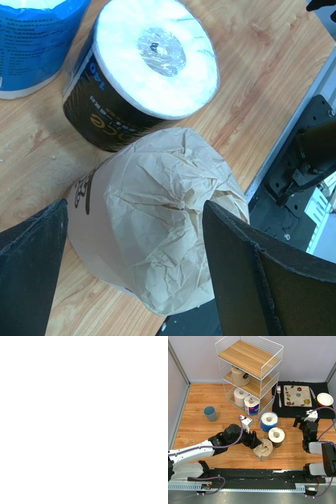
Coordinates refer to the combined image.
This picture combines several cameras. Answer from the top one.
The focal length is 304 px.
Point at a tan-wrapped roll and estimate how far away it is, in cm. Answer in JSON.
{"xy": [156, 217], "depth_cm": 16.5}
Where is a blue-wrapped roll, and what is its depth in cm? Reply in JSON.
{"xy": [1, 42], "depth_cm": 18.4}
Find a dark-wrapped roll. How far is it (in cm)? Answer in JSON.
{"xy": [142, 73], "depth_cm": 20.5}
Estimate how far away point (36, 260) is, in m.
0.100
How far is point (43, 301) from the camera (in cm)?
11.0
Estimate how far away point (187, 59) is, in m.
0.218
